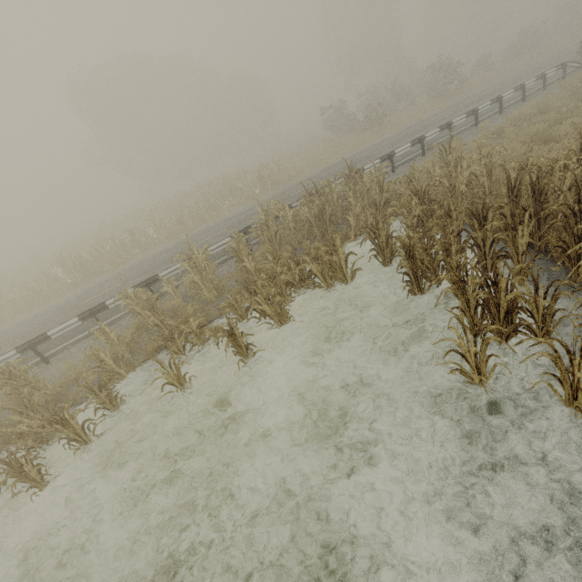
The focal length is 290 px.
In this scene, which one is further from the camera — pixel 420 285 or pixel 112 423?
pixel 112 423

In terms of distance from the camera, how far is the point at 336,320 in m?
7.47

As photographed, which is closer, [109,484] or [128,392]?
[109,484]

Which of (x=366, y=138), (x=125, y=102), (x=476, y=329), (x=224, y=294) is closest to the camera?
(x=476, y=329)

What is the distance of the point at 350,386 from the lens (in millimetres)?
5668

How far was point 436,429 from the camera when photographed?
439cm

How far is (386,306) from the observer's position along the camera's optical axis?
707 centimetres

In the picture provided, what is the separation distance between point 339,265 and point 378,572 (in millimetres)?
5835

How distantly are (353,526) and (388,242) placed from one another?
6369 mm

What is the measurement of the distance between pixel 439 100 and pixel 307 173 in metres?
16.6

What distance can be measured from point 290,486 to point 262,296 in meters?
3.87

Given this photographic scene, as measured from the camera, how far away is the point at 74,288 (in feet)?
58.1

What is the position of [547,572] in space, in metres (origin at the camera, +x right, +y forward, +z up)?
(2.56, 2.90, -2.80)

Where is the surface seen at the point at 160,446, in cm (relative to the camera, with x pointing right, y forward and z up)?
(-281, 627, -336)

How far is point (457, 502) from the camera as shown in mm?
3617

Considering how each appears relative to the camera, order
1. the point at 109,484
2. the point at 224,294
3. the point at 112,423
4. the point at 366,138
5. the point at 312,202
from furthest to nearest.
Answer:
the point at 366,138, the point at 312,202, the point at 224,294, the point at 112,423, the point at 109,484

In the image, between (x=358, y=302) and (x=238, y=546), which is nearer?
(x=238, y=546)

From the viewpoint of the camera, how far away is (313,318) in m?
7.98

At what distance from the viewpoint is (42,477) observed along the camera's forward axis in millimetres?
5727
